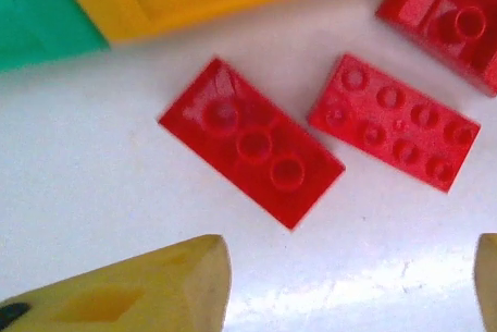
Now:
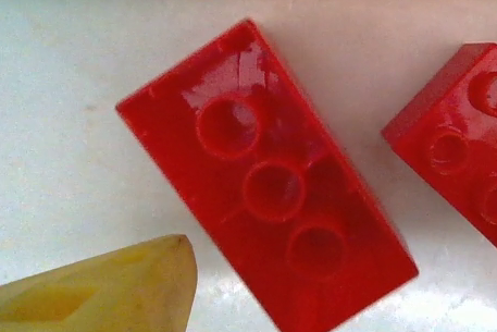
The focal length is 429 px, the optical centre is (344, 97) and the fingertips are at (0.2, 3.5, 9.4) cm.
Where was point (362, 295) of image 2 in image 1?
[318, 188]
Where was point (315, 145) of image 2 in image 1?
[271, 116]
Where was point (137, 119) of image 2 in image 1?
[169, 125]
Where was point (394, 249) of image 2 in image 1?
[328, 160]
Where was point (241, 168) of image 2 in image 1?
[233, 138]
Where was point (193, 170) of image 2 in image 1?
[207, 146]
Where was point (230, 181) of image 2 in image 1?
[229, 147]
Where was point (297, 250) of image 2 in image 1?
[276, 174]
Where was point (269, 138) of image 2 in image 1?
[244, 119]
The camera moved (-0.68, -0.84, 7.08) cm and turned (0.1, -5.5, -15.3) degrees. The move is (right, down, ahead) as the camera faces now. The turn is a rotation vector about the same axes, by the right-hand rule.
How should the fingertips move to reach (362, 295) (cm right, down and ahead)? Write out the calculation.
Same point in image 1: (318, 188)
Lens distortion: small
Corrected for the turn = (318, 188) rotated by (-0.1, 5.5, 15.3) degrees = (336, 184)
Parallax in y = 184 − 295 = -111 px
Pixels from centre = 184 − 97 = 87 px
Depth = (focal length × move down − pixels from centre × move ahead) / parallax = (429 × (-0.84) − 87 × 7.08) / (-111) = (-360.36 − 615.96) / (-111) = -976.32 / (-111) = 8.8 cm
Right of the camera = (x − centre x) × depth / focal length = (362 − 344) × 8.8 / 429 = 0.4 cm
Down from the camera = (y − centre y) × depth / focal length = (295 − 97) × 8.8 / 429 = 4.1 cm
From the fingertips = (right, down, depth) − fingertips = (0.4, 4.1, 8.8) − (0.2, 3.5, 9.4) = (0.2, 0.6, -0.6) cm
Between the fingers? yes
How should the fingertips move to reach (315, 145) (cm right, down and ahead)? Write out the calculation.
Same point in image 1: (271, 116)
Lens distortion: small
Corrected for the turn = (271, 116) rotated by (-0.1, 5.5, 15.3) degrees = (310, 102)
Parallax in y = 102 − 145 = -43 px
Pixels from centre = 102 − 97 = 5 px
Depth = (focal length × move down − pixels from centre × move ahead) / parallax = (429 × (-0.84) − 5 × 7.08) / (-43) = (-360.36 − 35.4) / (-43) = -395.76 / (-43) = 9.2 cm
Right of the camera = (x − centre x) × depth / focal length = (315 − 344) × 9.2 / 429 = -0.6 cm
Down from the camera = (y − centre y) × depth / focal length = (145 − 97) × 9.2 / 429 = 1.0 cm
From the fingertips = (right, down, depth) − fingertips = (-0.6, 1.0, 9.2) − (0.2, 3.5, 9.4) = (-0.8, -2.5, -0.2) cm
Between the fingers? no
